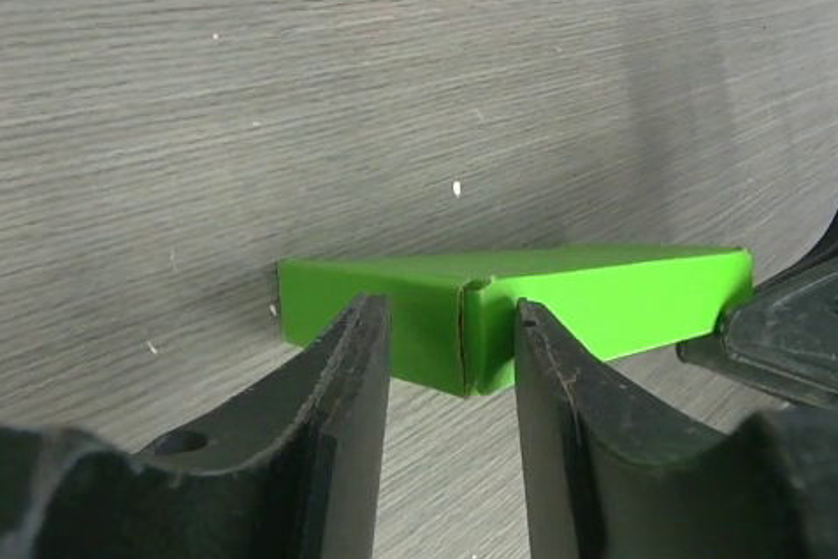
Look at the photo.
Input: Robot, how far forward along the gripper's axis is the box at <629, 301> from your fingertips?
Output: 0.9 in
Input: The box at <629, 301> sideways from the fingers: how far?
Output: Right: 1.9 in
